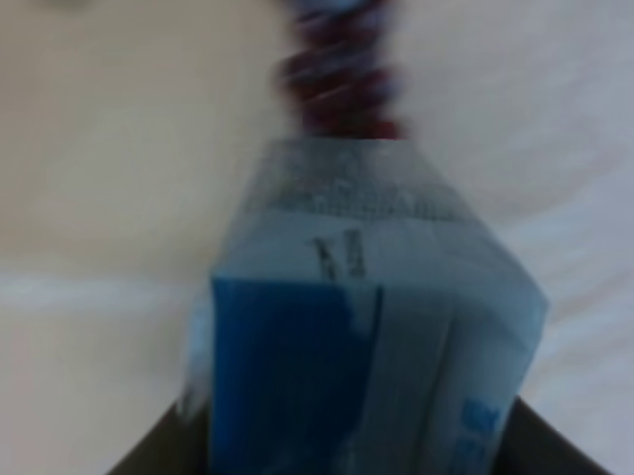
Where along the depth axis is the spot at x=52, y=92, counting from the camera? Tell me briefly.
Around 0.286 metres.

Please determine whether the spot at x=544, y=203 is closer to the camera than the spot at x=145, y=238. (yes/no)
no

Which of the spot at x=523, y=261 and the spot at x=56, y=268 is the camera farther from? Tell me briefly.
Looks like the spot at x=523, y=261.

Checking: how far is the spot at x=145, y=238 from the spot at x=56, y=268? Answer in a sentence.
I get 0.039 metres.

